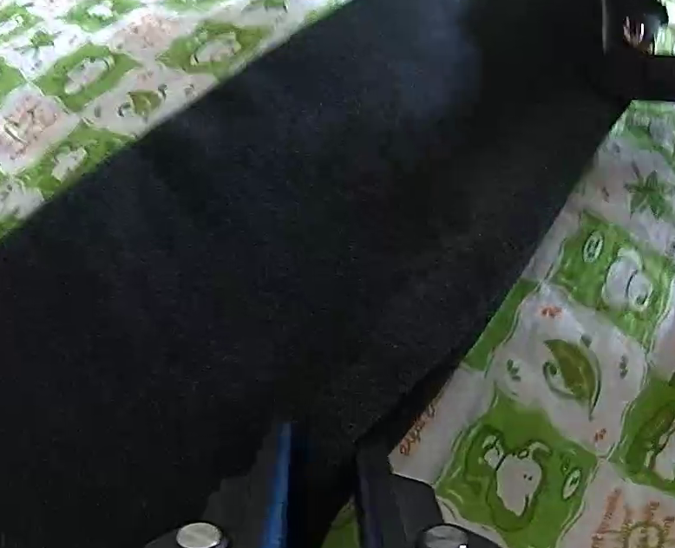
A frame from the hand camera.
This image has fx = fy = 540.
### Depth to the spot at x=176, y=18, please. Use centimetres. Tell me briefly.
Maybe 23.3 centimeters.

### In this photo, does the black pants @ x=159, y=253 lie less than 36 centimeters from the point the shot was taken from?
yes

### Which is closer: the spot at x=263, y=282, the spot at x=399, y=58? Tell me briefly.
Closer: the spot at x=263, y=282

### Say the depth of the spot at x=61, y=255. Use centimetres. Answer in a sentence.
That's 15.1 centimeters.

